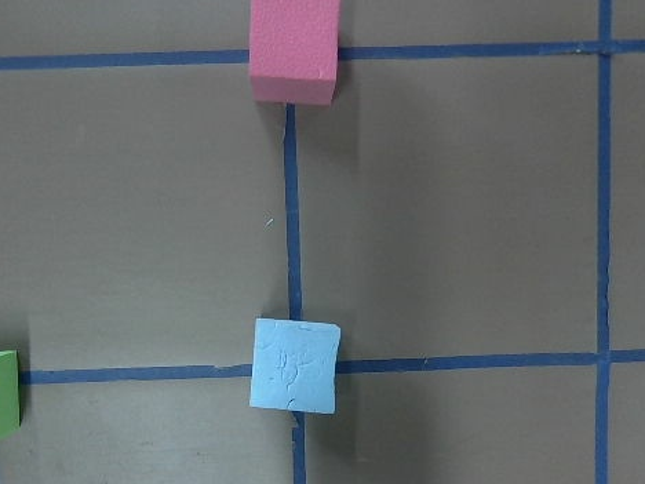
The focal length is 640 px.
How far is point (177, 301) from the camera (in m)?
0.500
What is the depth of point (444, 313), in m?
0.502
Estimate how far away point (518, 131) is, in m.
0.495
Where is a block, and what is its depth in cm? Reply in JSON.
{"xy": [292, 37], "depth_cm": 44.5}
